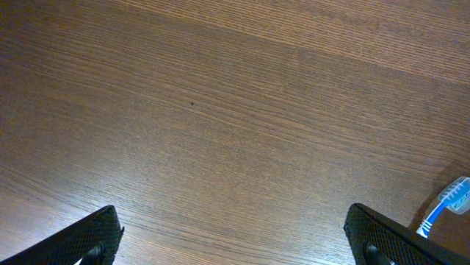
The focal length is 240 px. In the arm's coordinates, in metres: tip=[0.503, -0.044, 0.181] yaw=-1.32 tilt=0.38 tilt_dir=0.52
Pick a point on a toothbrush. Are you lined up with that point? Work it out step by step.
Toothbrush: pixel (454, 198)
Spot straight below the gripper: (252, 147)
Error right in the image: about 0.216 m
Error up in the image: about -0.047 m
Image right, in the arm's axes = (cos(yaw), sin(yaw)) = (cos(-1.32), sin(-1.32)) = (0.248, -0.969)
Image up, in the arm's axes = (-sin(yaw), cos(yaw)) = (0.969, 0.248)
Move = error right * image right + error up * image up = 0.216 * (0.248, -0.969) + (-0.047) * (0.969, 0.248) = (0.008, -0.221) m
Goal = tip + move = (0.503, -0.044) + (0.008, -0.221) = (0.511, -0.265) m
Length of the move = sqrt(0.008^2 + (-0.221)^2) = 0.221 m
Lined up (within 0.02 m)? 0.221 >= 0.02, so no
